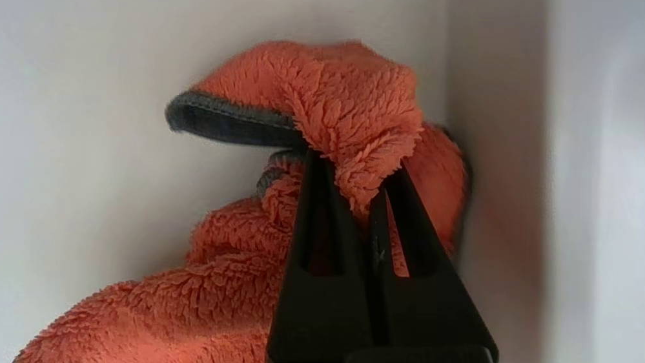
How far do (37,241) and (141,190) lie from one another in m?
0.043

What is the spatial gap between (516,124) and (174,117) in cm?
11.5

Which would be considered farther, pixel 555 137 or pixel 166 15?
pixel 166 15

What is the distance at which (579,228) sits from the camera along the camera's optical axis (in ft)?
0.372

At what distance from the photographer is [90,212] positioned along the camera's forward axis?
15.5cm

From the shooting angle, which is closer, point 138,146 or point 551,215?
point 551,215

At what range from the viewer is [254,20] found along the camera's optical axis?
157 mm

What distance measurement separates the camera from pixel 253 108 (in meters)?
0.135

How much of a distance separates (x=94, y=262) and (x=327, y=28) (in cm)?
12.5

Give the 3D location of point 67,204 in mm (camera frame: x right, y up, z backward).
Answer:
(-96, -9, -154)

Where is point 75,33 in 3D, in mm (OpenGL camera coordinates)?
(-92, 55, -151)

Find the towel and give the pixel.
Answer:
[352, 124]

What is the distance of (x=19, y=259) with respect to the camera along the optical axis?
154 millimetres

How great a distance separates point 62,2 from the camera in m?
0.149

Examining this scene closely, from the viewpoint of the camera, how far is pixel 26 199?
153 mm

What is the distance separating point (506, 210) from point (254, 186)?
8.8cm

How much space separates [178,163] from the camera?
158 mm

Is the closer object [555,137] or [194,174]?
[555,137]
